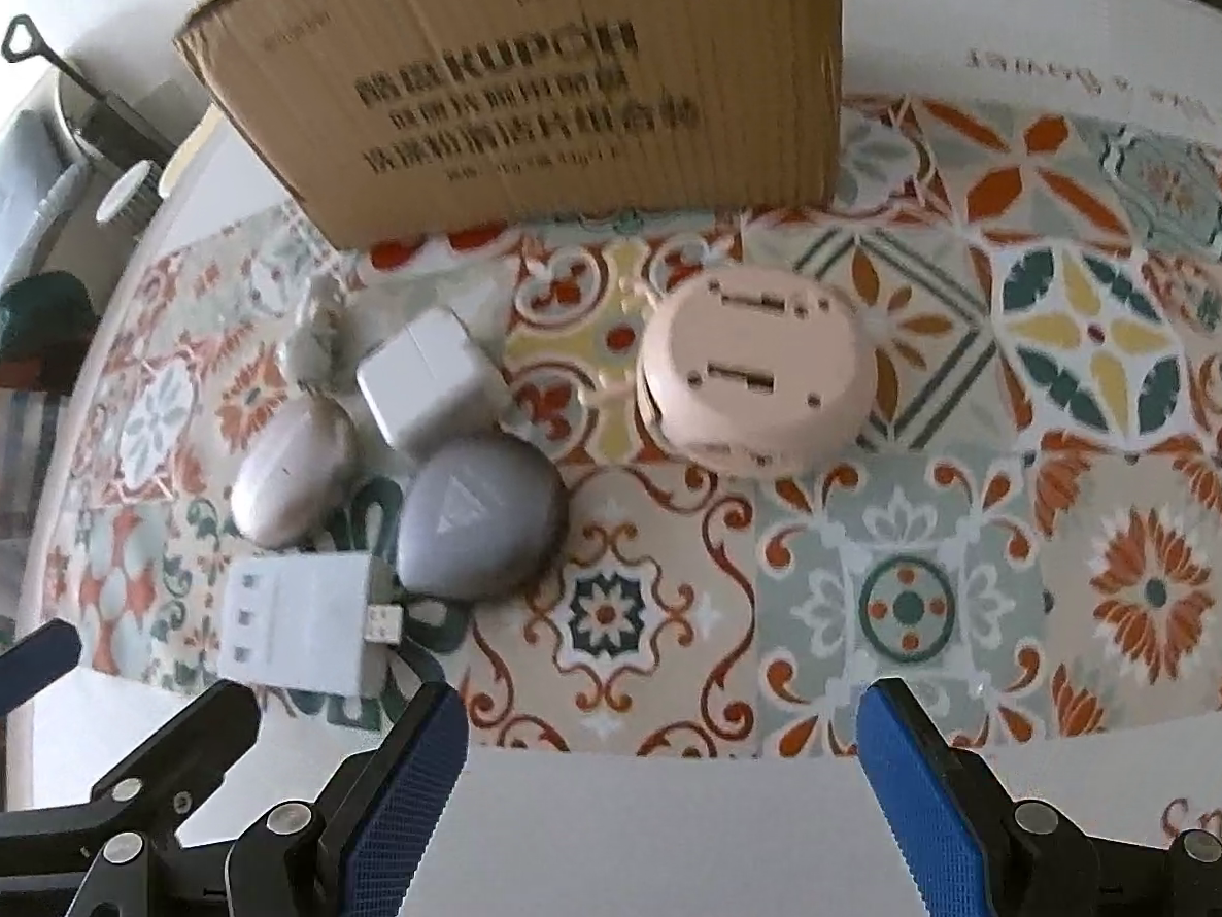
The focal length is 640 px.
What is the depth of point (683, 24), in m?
0.15
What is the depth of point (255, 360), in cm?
26.1
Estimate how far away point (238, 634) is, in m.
0.20
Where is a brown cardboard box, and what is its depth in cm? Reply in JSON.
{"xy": [591, 17], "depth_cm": 14.4}
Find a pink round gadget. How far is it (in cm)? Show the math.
Pixel: (757, 365)
Edge pixels: (637, 371), (875, 371)
Apparent size = 875 − 637 = 238 px
True size ≈ 6.8 cm
Distance from the camera = focal length × true size / apparent size = 640 × 6.8 / 238 = 18.3 cm
